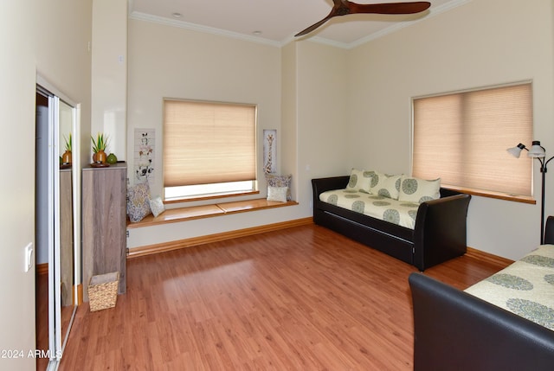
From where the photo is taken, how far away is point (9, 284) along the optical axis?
1.19 m

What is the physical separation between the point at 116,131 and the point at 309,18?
3.20 meters

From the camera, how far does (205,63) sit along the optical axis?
472 centimetres

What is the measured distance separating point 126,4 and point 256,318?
12.9 feet

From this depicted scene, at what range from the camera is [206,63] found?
4.73 meters

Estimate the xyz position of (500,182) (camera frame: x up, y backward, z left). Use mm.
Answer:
(43, -3615, -2810)

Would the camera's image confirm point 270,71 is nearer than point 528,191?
No

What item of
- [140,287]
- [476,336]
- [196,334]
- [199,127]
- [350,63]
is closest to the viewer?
[476,336]

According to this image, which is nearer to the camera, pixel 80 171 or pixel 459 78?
pixel 80 171

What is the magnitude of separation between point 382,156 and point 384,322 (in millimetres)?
3282

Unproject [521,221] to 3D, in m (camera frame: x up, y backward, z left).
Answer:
(-0.43, -3.37, -2.86)

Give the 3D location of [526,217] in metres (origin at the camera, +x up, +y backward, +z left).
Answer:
(-0.37, -3.32, -2.88)

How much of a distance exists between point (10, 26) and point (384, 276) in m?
3.60

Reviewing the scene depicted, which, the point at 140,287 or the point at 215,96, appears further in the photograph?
the point at 215,96

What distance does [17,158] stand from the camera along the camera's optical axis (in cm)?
128

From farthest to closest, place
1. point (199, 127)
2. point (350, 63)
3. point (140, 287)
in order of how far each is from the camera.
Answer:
point (350, 63) > point (199, 127) > point (140, 287)

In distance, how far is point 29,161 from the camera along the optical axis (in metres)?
1.44

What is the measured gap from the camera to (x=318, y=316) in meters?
2.54

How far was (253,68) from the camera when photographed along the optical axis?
5156 mm

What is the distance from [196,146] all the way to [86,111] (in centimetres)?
177

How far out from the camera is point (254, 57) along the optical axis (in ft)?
16.9

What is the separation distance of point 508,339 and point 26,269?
2.22m

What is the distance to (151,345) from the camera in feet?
7.18
